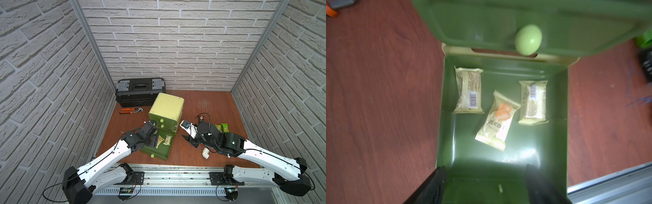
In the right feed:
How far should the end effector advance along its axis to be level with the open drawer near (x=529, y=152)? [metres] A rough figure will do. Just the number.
0.09

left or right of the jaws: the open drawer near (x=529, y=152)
right

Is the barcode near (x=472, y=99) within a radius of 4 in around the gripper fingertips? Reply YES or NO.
NO

